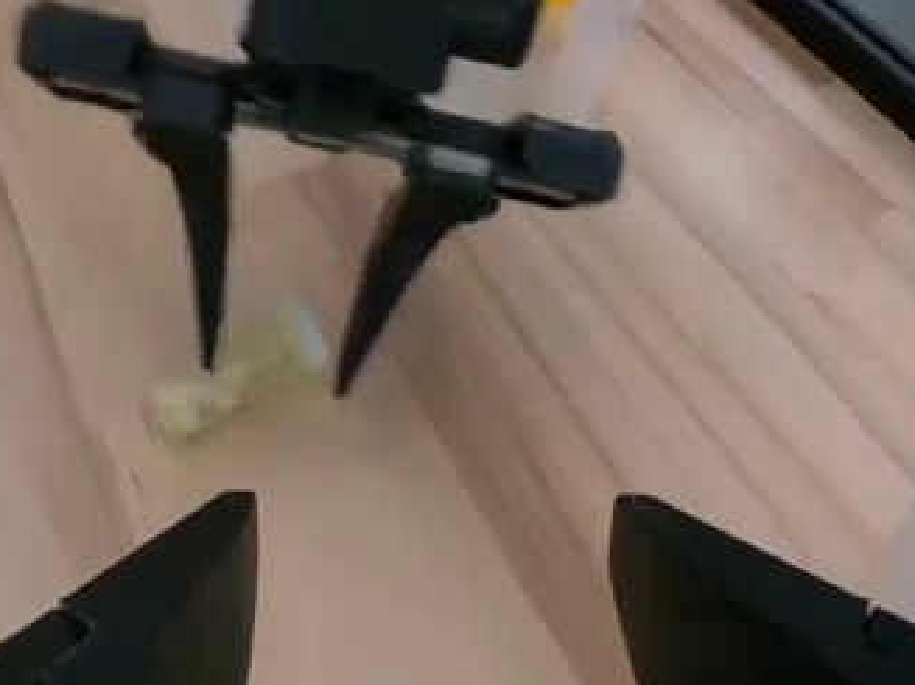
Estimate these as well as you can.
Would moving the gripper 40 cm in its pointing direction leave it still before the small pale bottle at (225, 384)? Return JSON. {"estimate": false}
